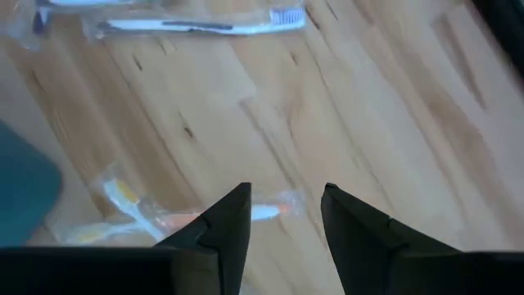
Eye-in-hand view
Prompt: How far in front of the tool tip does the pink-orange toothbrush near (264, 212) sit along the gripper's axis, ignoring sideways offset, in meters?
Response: Roughly 0.109 meters ahead of the tips.

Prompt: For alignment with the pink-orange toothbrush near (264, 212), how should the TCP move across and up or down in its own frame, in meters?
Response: The gripper should go 0.010 meters to the left and 0.083 meters down.

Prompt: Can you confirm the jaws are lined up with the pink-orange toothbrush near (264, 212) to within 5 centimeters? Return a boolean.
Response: False

